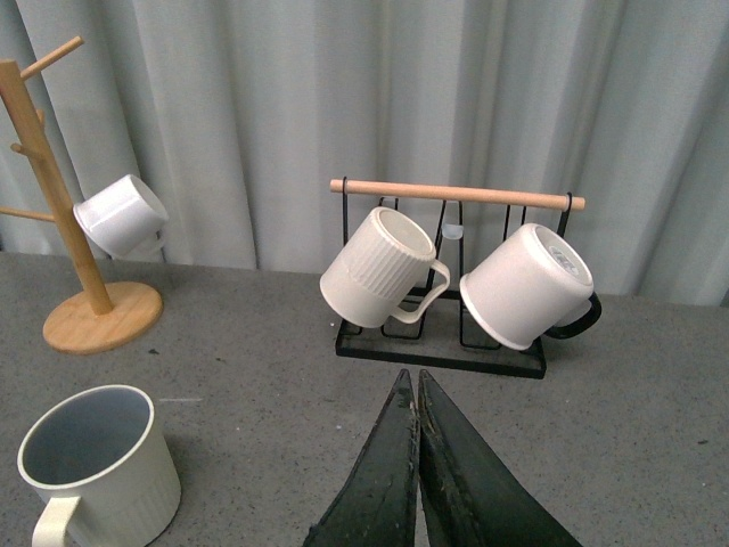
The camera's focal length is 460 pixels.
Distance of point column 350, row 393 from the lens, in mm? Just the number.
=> 454
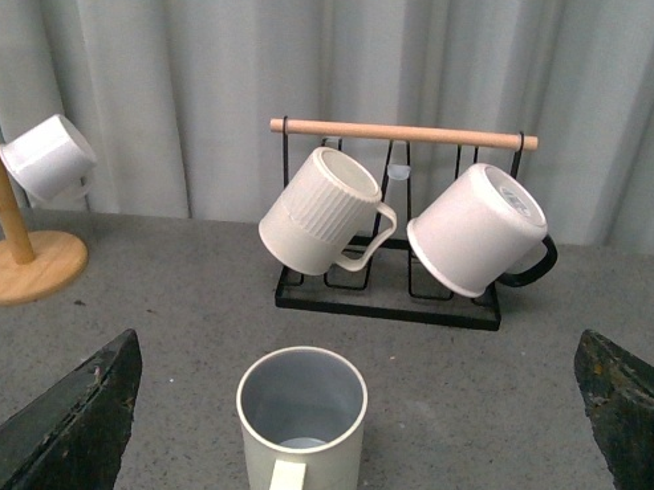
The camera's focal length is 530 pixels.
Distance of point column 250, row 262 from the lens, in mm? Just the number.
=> 609
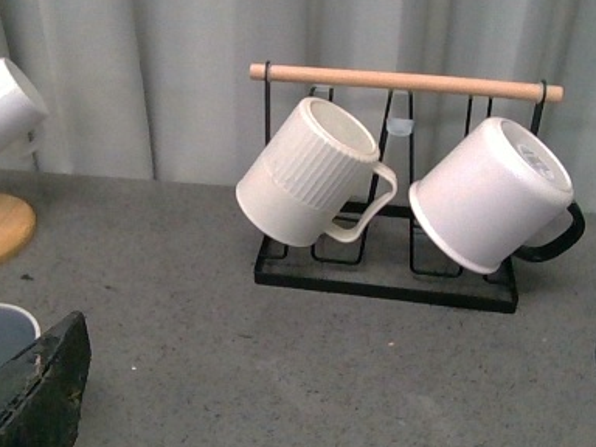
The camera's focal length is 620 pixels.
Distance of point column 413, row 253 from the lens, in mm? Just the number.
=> 578
